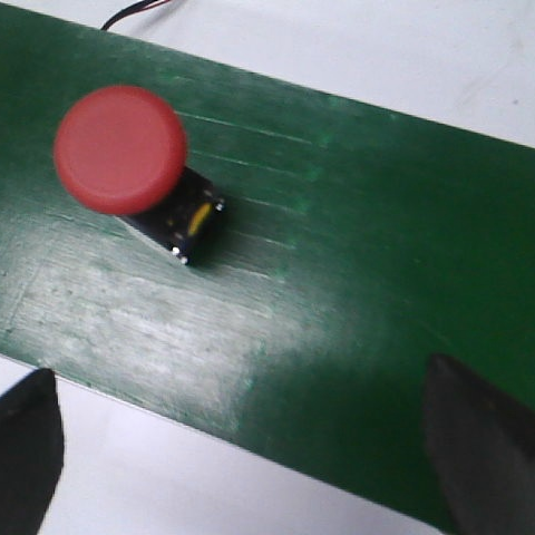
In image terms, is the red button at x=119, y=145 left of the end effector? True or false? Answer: true
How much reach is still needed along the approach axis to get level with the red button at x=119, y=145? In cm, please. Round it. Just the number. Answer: 5
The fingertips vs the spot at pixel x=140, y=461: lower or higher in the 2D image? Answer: higher
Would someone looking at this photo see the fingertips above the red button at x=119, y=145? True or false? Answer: false
